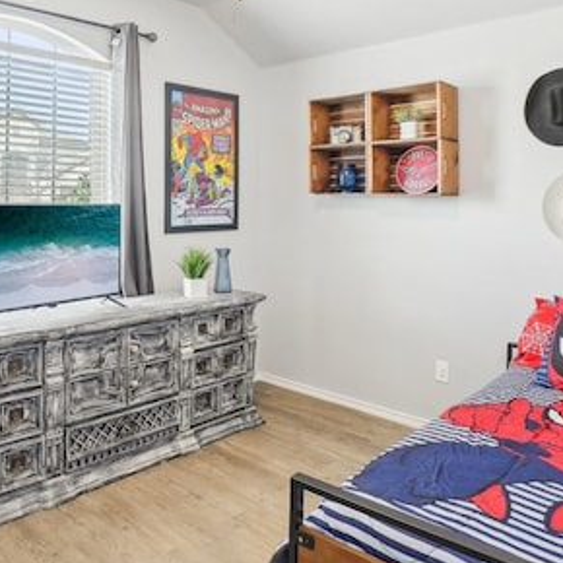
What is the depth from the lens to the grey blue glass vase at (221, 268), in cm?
356.9
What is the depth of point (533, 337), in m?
2.695
